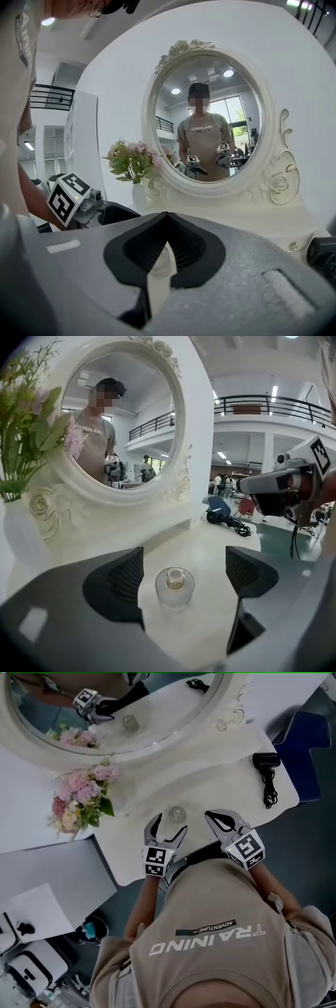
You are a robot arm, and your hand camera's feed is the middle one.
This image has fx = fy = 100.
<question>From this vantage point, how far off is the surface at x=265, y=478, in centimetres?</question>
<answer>10.0</answer>
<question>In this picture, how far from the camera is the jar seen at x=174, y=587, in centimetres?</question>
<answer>12.9</answer>
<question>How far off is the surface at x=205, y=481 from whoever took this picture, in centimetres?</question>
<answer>87.2</answer>
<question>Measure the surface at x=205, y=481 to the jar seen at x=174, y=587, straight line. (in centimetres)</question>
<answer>88.4</answer>
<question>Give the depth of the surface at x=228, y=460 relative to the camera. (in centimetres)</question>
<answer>394.0</answer>
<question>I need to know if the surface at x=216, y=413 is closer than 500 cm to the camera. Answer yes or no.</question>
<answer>yes</answer>
